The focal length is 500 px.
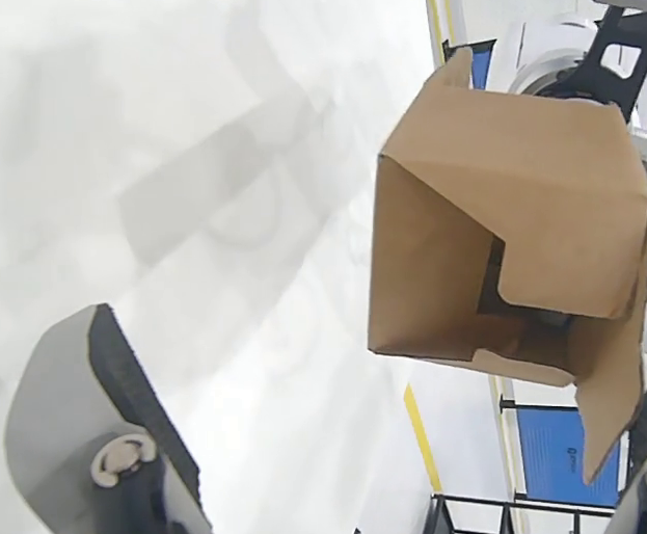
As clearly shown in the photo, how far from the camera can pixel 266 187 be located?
1.024 feet

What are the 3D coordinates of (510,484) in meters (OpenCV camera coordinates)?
(1.530, 1.801, 3.782)

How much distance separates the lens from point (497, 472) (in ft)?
12.088

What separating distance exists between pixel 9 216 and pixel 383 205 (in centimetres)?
12.0

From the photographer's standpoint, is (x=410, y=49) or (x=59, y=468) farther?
(x=410, y=49)

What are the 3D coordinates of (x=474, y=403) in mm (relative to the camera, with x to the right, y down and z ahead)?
(1010, 921, 3204)

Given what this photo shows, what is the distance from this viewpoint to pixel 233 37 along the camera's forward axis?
28.7 cm

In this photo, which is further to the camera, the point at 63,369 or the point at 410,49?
the point at 410,49

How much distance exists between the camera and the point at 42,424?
0.269 feet

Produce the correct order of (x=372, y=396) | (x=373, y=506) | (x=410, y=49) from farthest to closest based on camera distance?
(x=373, y=506) → (x=410, y=49) → (x=372, y=396)

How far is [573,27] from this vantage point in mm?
340

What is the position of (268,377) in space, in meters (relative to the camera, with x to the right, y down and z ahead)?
(-0.033, 0.067, 0.305)

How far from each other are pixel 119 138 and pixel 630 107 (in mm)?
259

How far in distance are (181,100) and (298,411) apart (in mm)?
198

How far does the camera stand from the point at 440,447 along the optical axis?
2.523m

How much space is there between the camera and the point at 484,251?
0.161 m

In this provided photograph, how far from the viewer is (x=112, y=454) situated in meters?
0.077

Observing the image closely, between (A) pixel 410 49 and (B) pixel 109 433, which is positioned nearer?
(B) pixel 109 433

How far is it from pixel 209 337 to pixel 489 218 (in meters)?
0.164

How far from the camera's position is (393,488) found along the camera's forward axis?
198.7 cm

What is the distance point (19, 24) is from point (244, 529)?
24.9cm

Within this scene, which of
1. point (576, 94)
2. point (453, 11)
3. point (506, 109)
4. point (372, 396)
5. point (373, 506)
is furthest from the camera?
point (453, 11)

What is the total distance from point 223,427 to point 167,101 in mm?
159
